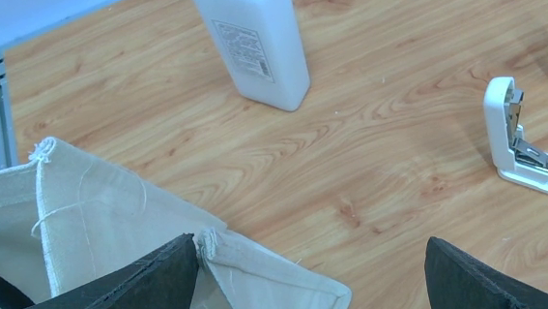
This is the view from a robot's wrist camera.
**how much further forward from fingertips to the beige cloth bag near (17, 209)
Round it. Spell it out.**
three centimetres

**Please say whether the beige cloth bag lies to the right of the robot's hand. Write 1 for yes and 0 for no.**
0

